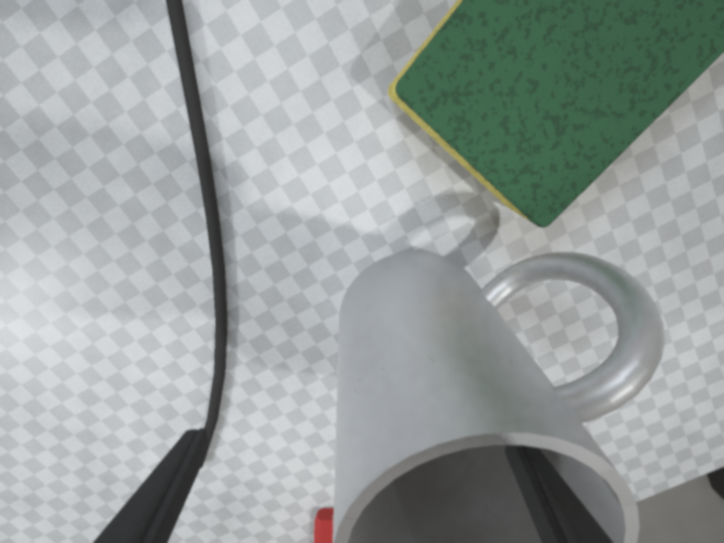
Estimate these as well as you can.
Input: From the camera's point of view, which is nearer: the mug seen at (474, 392) or the sponge seen at (553, 87)?
Output: The mug.
Input: How far does the point at (139, 459) lie from the point of view of this shot?
Output: 8.8 in.
Input: I'd like to know how much farther the point at (128, 339) is than the point at (22, 88) from where the camera is.
Output: 1.5 in.
Input: In terms of distance to the camera, which is greater: the point at (138, 403) or the point at (416, 366)?
Output: The point at (138, 403).
Input: Straight-line distance, the point at (138, 403) to the sponge seen at (553, 87)?
Output: 8.8 in.
Input: What's the distance to the point at (326, 284) from the camera position?
Output: 7.6 in.
